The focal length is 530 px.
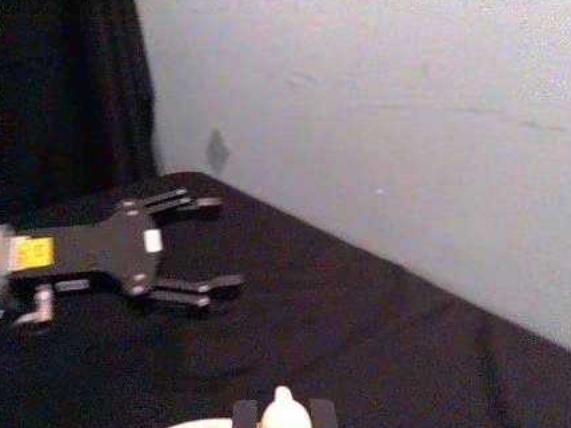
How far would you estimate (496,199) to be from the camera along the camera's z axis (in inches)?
18.26

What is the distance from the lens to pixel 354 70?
553 mm

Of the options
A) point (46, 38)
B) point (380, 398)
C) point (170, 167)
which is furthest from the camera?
point (170, 167)

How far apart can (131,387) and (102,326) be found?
3.91 inches

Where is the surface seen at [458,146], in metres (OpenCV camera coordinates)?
(0.153, -0.060, 0.479)

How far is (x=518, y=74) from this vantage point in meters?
0.42

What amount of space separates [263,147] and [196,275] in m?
0.23

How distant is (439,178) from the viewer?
1.656ft

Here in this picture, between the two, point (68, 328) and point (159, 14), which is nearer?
point (68, 328)

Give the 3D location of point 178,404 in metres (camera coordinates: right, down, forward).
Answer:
(-0.082, 0.146, 0.390)

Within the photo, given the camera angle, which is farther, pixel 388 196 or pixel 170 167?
pixel 170 167

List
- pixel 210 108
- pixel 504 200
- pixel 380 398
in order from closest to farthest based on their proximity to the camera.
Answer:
pixel 380 398
pixel 504 200
pixel 210 108

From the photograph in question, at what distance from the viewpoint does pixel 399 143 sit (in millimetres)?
531

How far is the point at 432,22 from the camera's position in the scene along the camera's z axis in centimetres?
46.5

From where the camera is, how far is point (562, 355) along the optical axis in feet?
1.40

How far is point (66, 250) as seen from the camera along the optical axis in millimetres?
339

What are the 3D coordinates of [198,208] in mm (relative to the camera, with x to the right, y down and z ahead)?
(-65, -4, 391)

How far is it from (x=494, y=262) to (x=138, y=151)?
0.70 meters

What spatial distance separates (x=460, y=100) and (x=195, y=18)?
0.45 metres

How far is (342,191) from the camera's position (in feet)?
2.04

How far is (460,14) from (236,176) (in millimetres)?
428

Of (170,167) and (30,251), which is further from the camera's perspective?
(170,167)

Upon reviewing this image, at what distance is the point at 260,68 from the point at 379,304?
34.3 cm
